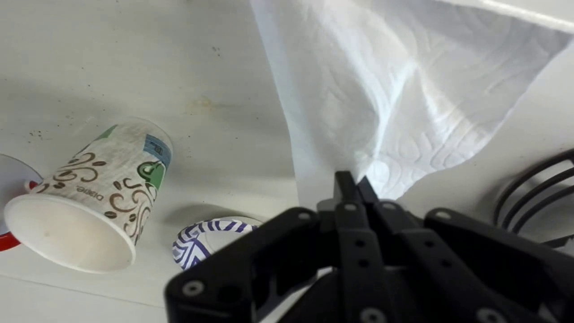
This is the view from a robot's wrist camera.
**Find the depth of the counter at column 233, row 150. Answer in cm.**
31.3 cm.

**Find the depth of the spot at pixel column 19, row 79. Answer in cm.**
28.7 cm.

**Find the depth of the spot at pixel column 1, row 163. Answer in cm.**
34.6 cm.

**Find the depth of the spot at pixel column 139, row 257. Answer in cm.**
45.9 cm.

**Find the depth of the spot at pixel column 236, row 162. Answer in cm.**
32.3 cm.

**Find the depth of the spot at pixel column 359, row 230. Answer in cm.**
10.6 cm.

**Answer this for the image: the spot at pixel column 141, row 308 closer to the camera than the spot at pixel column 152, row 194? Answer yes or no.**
No.

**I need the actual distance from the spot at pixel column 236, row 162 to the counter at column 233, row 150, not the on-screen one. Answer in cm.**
1.5 cm.

